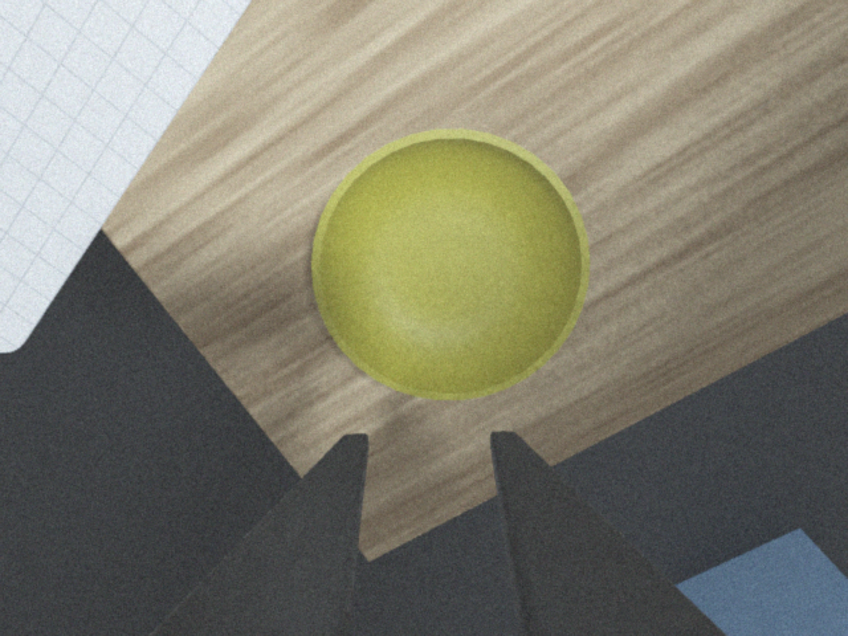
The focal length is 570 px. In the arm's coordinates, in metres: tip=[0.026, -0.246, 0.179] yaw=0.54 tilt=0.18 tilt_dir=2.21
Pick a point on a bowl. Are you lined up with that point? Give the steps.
Bowl: at (451, 264)
Going straight down, the gripper lands at: (431, 290)
Gap right in the picture ~ 0.008 m
Gap up in the picture ~ 0.011 m
Picture right, in the arm's axes = (cos(yaw), sin(yaw)) = (cos(0.54), sin(0.54)) = (0.858, 0.514)
Picture up, in the arm's axes = (-sin(yaw), cos(yaw)) = (-0.514, 0.858)
Move = gap right * picture right + gap up * picture up = 0.008 * (0.858, 0.514) + 0.011 * (-0.514, 0.858) = (0.001, 0.014) m
Goal = tip + move = (0.026, -0.246) + (0.001, 0.014) = (0.027, -0.232) m
Distance to move = sqrt(0.001**2 + 0.014**2) = 0.014 m
Lined up (within 0.02 m)? 0.014 < 0.02, so yes
